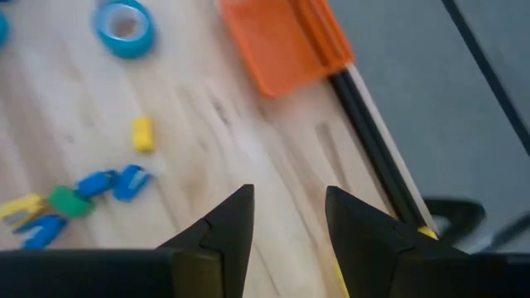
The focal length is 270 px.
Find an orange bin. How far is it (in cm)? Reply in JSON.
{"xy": [293, 45], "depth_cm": 34.8}
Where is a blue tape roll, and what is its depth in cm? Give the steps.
Position in the image: (124, 24)
Edges: (102, 40), (150, 16)
Span in the image = √((150 − 102)² + (40 − 16)²) = 54 px
True span ≈ 5.7 cm
Depth = focal length × true span ÷ span in the image = 270 × 5.7 ÷ 54 = 28.5 cm
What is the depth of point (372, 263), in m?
0.069
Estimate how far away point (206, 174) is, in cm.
30.6
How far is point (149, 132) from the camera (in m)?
0.284
